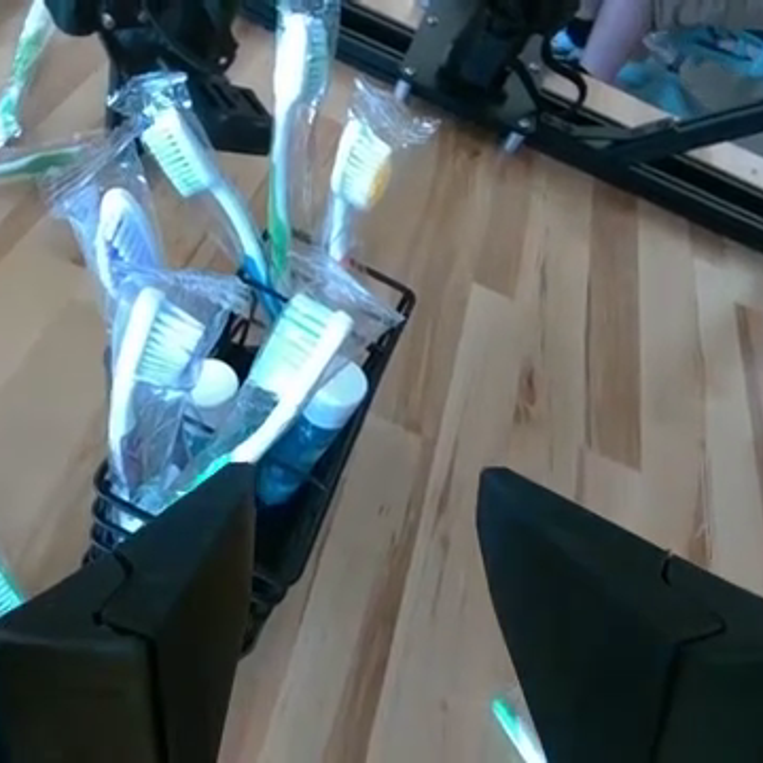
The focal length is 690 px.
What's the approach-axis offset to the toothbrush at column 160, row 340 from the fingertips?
0.048 meters
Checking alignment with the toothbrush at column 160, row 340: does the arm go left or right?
left
